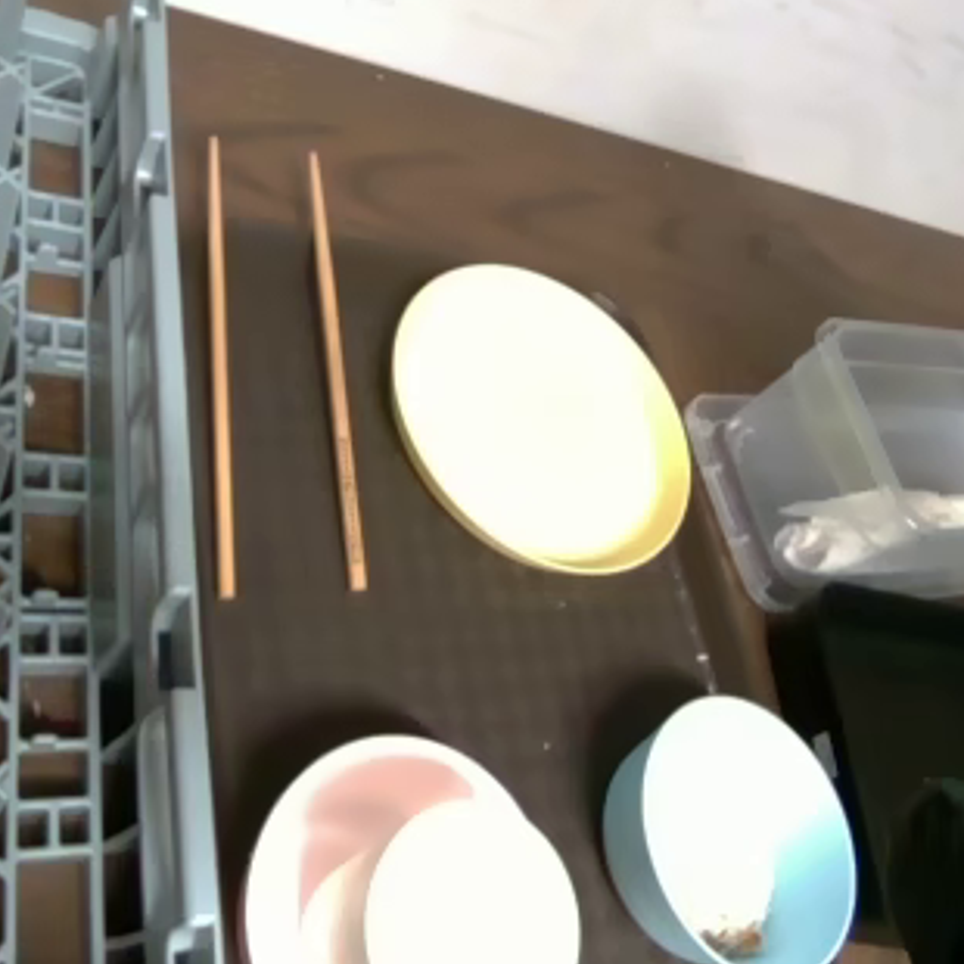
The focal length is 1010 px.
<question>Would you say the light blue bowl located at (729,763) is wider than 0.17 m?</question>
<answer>Nope.</answer>
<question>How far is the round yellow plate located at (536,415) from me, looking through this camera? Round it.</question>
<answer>0.55 m.</answer>
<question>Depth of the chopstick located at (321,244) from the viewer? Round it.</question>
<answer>0.52 m.</answer>
